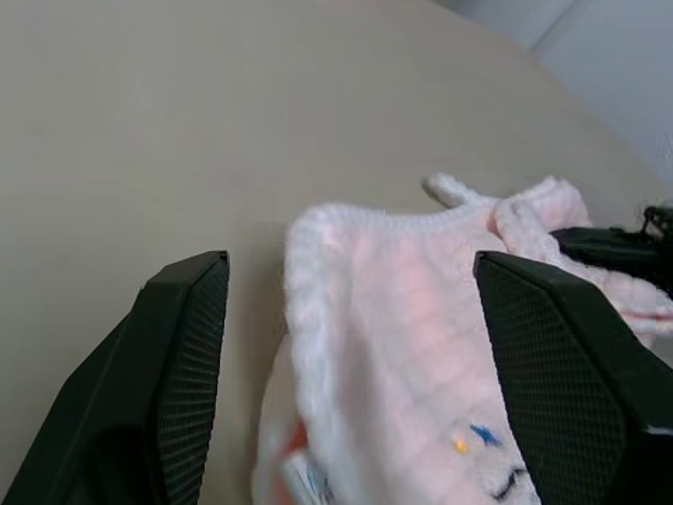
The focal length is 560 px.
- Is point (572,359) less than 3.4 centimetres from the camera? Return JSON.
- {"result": false}
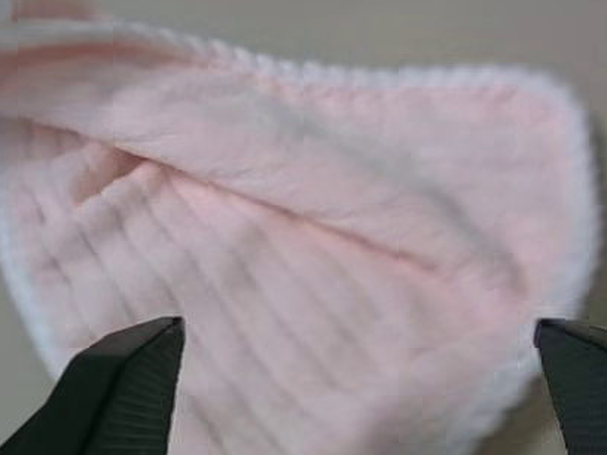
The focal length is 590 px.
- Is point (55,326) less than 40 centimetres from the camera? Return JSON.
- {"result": true}
